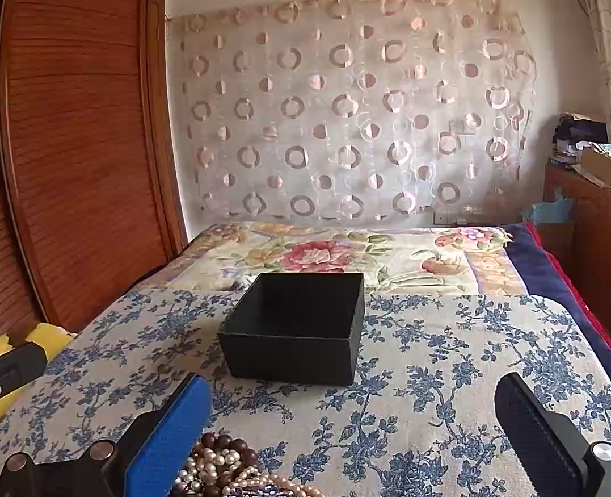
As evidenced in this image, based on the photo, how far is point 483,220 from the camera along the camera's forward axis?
2024mm

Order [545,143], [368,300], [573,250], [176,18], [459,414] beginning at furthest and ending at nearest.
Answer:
[176,18], [545,143], [573,250], [368,300], [459,414]

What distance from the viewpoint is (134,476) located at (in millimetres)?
59

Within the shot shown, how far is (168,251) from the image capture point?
4.910ft

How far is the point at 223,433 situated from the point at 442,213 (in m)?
2.098

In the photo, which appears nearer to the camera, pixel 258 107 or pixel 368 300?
pixel 368 300

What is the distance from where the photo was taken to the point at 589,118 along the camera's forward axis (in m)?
1.496

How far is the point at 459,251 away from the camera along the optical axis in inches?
48.40

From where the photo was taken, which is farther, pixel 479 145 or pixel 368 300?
pixel 479 145

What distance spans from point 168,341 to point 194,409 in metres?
0.354

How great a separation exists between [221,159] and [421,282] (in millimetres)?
1714

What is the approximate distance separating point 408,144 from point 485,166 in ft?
1.634

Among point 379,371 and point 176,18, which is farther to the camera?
point 176,18

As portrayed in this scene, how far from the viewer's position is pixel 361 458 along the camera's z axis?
0.761 feet

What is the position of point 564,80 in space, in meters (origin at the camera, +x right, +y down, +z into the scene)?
(1.591, -1.138, 1.591)

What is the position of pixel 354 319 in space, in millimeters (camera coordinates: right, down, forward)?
(45, 66, 321)

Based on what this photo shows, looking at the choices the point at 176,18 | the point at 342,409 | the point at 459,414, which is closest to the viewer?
the point at 459,414

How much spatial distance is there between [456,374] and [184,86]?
2.450 m

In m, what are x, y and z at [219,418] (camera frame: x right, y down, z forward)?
(-0.083, 0.153, 0.289)

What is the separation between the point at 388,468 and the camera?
21.9 cm

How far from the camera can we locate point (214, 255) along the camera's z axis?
4.405 feet

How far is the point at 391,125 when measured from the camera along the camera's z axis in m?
1.997

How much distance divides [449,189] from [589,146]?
93.1 cm
